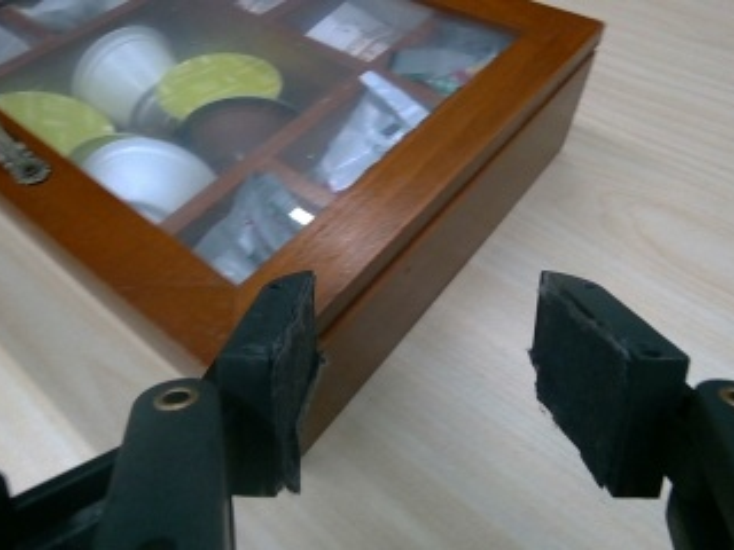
How far is the box seen at (436, 216) from where the picture was taken (meters)? Digits only.
0.154
How far into the scene is the point at (547, 124), counting from the camera (meters)? Digits only.
0.196
depth of the point at (319, 390)
(Unit: meters) Digits only.
0.146
Measure how much further back the point at (556, 209) is relative to the point at (306, 186). (Unit: meters) Digits only.
0.058
Is the point at (693, 177) or is the point at (329, 99) the farther one from the camera?
point at (693, 177)
I need the actual distance from the point at (547, 124) to the box seen at (436, 216), not the on-screen one. (Unit: meters) Digits only.
0.077
Give me the depth of the point at (622, 473). (Unit: meters) Digits only.
0.071
how far is the point at (306, 186) from the point at (319, 390) in real life
(Unit: meters) Digits only.
0.065
